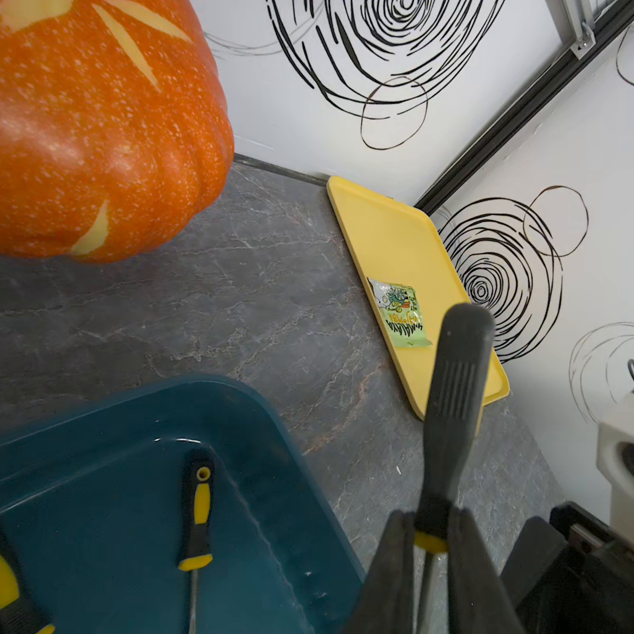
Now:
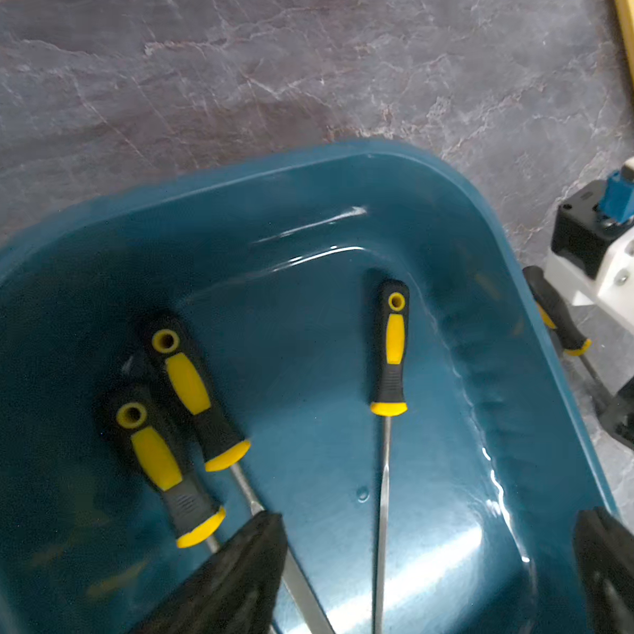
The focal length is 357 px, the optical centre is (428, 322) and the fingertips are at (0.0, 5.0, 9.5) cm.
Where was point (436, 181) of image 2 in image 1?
[235, 393]
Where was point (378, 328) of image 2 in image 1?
[188, 498]
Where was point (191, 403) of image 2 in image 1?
out of view
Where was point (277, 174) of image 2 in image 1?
[104, 410]
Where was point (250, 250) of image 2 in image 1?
[73, 456]
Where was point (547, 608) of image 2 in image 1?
out of view
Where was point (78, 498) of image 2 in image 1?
out of view
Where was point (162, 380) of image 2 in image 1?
out of view
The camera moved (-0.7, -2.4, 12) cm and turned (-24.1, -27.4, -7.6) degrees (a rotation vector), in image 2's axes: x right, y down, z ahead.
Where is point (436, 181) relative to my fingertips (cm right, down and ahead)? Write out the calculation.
Same point in image 1: (235, 393)
Lens distortion: small, but non-square pixels can throw off triangulation
Depth: about 13.4 cm
Right of the camera: about 0.3 cm
Down from the camera: about -5.0 cm
From the fingertips = (right, down, depth) - fingertips = (0.3, -5.0, 13.4) - (0.0, 5.0, 9.5) = (0.3, -10.0, 3.9) cm
Would the fingertips close on that exact spot? no
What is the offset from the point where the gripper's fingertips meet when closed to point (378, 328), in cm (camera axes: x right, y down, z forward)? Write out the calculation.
Same point in image 1: (188, 498)
Lens distortion: small, but non-square pixels can throw off triangulation
Depth: about 17.4 cm
Right of the camera = (x - centre x) * depth / focal length = (378 - 428) * 17.4 / 357 = -2.4 cm
Down from the camera = (y - centre y) * depth / focal length = (328 - 322) * 17.4 / 357 = 0.3 cm
From the fingertips = (right, down, depth) - fingertips = (-2.4, 0.3, 17.4) - (0.0, 5.0, 9.5) = (-2.4, -4.7, 7.9) cm
Would the fingertips close on that exact spot? no
